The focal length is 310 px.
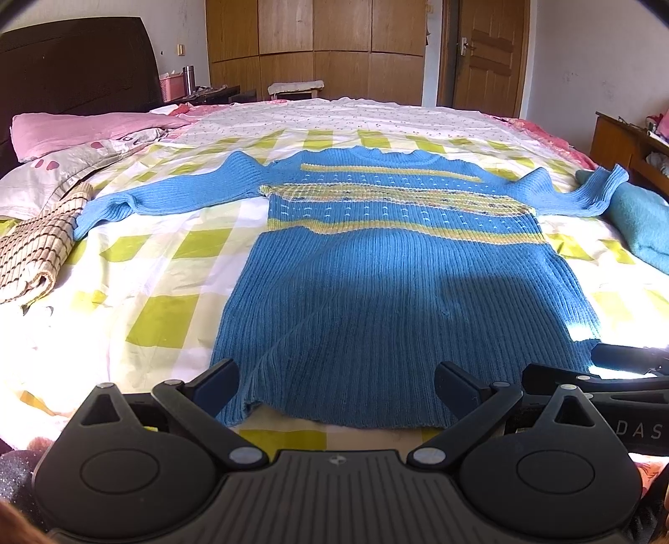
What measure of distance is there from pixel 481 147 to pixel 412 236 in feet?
1.643

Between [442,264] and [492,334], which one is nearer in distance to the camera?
[492,334]

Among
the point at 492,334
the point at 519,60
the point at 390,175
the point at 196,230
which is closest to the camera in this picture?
the point at 492,334

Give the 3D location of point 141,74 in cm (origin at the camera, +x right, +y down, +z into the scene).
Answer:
(-92.6, -102.8, 98.7)

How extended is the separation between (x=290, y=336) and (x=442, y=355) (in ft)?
0.325

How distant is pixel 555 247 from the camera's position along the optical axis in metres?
0.312

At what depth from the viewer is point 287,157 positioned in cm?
45.2

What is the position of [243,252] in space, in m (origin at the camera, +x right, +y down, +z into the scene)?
(-0.091, -0.038, 0.294)

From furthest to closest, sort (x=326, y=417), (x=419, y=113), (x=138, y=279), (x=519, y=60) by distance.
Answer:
(x=519, y=60) → (x=419, y=113) → (x=138, y=279) → (x=326, y=417)

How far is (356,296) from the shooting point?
23.1 centimetres

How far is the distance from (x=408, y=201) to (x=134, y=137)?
33.49 inches

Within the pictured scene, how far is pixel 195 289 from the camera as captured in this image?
25.5 cm

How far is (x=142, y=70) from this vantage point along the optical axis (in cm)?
98.7

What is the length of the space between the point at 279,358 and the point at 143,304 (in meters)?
0.155

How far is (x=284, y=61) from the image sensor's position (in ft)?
6.033

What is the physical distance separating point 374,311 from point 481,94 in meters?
3.016

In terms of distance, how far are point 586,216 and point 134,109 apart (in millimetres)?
1631

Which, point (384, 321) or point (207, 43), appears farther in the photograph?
point (207, 43)

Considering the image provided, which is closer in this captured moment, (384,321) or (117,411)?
(117,411)

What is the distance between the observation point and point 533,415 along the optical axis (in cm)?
8.0

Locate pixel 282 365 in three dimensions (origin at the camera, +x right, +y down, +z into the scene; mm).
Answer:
(-31, 42, 175)

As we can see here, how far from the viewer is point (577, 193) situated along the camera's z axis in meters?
0.441

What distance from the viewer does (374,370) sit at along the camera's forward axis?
0.189m
